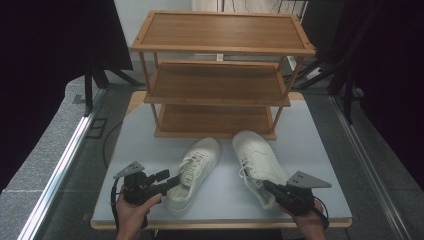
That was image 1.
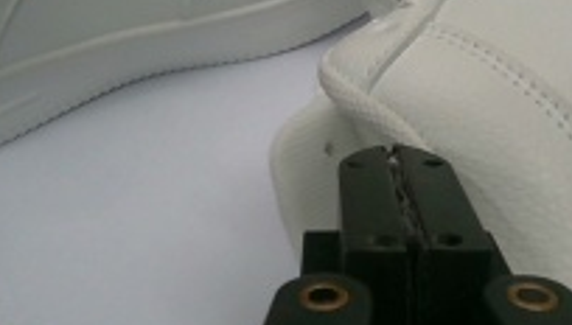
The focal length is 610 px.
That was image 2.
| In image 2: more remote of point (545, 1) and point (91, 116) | point (91, 116) |
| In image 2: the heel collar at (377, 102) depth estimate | 11.8 centimeters |
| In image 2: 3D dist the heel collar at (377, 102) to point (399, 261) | 5.0 centimeters |
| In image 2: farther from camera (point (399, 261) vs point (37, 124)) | point (37, 124) |
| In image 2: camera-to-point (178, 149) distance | 26.6 centimeters |
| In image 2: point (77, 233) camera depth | 24.6 centimeters |
